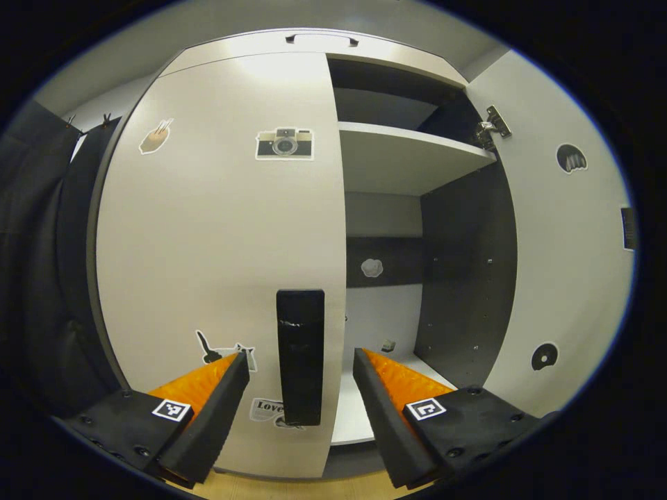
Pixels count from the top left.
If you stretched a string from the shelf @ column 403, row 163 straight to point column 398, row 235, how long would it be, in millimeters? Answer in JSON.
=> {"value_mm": 212}
